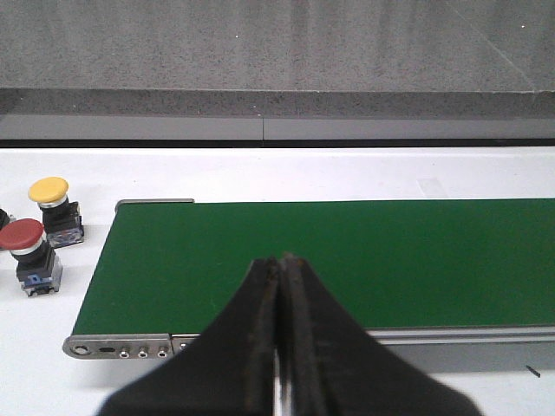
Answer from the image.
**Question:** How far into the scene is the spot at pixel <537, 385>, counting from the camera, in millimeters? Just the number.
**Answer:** 373

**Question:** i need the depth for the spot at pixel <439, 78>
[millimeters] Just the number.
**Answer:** 615

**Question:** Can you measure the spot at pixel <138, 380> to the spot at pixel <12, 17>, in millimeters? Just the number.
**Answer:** 885

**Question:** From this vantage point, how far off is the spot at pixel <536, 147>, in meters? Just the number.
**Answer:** 0.657

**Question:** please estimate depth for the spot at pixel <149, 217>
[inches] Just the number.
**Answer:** 16.6

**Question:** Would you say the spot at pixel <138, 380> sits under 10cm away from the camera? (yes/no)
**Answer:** Yes

